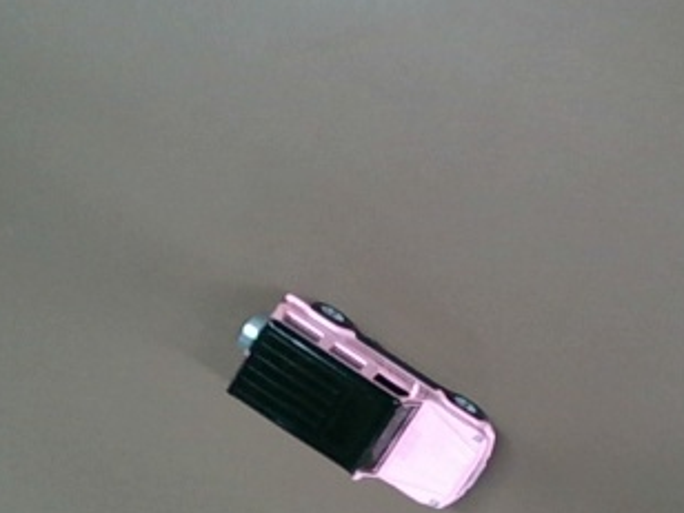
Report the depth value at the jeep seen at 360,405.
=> 0.391 metres
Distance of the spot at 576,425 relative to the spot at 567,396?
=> 0.016 metres
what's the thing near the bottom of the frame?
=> a toy jeep
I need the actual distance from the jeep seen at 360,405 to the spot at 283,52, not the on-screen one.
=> 0.177 metres
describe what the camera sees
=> A pink toy jeep with a black roof sits on a plain grey-brown surface, seen from above.
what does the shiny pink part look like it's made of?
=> painted metal or plastic
